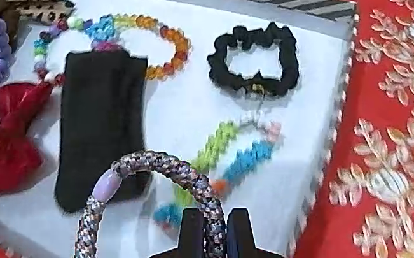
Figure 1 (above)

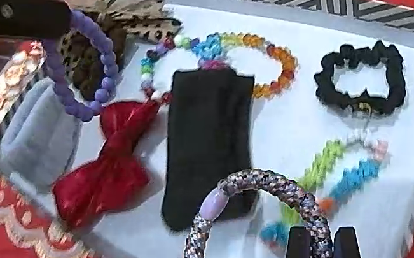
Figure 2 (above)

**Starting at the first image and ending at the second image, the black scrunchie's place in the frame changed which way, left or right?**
Right

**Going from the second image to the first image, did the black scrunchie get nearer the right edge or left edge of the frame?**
Left edge

